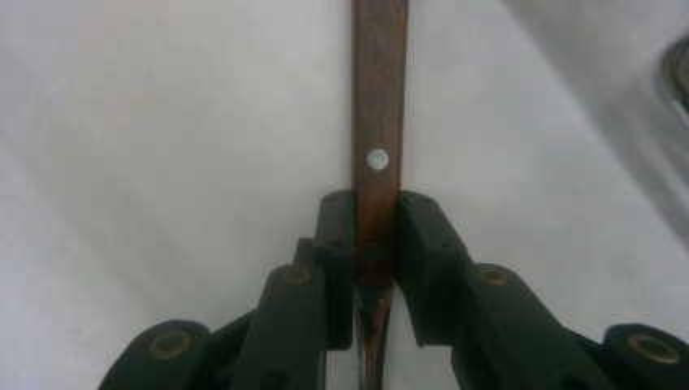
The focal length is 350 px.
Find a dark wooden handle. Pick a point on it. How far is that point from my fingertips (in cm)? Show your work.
Where the fingertips would meet: pixel (371, 215), depth ≈ 11.2 cm
Dark wooden handle: pixel (374, 238), depth ≈ 8.9 cm
Ahead = object depth − fingertip depth = 8.9 − 11.2 = -2.3 cm
Right of the fingertips ≈ -0.1 cm
Down from the fingertips ≈ 0.4 cm
Total distance = √(ahead² + right² + down²) = √((-2.3)² + (-0.1)² + 0.4²) = 2.3 cm
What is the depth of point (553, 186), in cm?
11.0
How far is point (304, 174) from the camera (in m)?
0.110
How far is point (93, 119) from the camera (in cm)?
11.0
